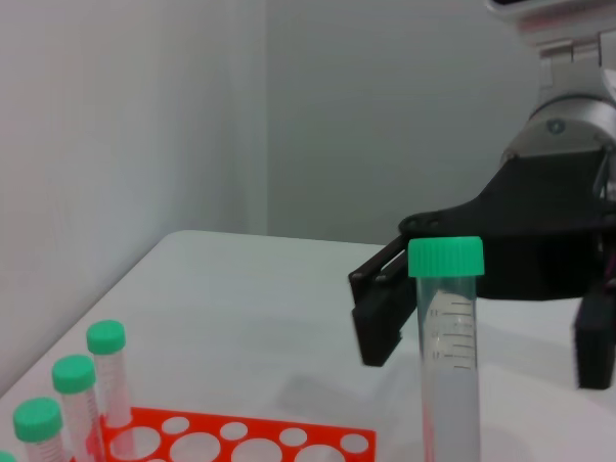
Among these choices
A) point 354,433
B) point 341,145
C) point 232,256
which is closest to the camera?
point 354,433

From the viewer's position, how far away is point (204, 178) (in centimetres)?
82.7

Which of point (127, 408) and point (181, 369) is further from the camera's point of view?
point (181, 369)

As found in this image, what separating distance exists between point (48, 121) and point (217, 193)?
38.5cm

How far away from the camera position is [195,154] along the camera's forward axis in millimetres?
793

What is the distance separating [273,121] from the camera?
3.382 feet

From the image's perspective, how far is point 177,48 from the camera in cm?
71.1

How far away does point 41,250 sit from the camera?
0.513 m

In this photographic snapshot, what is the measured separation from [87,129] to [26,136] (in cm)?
8.2

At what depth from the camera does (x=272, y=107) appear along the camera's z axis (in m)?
1.022

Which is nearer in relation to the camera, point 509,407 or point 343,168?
point 509,407

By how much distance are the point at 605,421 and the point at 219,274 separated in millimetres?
373

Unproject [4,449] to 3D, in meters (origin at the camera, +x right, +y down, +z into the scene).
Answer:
(-0.204, 0.147, 0.419)

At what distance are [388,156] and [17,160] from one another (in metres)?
0.644

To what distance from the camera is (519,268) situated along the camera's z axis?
245 millimetres

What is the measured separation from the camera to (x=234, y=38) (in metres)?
0.871

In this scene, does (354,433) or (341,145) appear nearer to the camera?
(354,433)

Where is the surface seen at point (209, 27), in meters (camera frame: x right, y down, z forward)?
(-0.124, -0.256, 0.787)

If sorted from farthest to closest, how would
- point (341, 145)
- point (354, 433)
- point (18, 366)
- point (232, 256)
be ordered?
point (341, 145) > point (232, 256) > point (18, 366) > point (354, 433)

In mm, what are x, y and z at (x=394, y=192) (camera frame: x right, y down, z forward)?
(143, -64, 1034)

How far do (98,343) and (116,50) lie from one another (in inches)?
13.80

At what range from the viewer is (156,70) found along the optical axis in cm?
66.8

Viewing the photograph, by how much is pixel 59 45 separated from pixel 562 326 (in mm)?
498
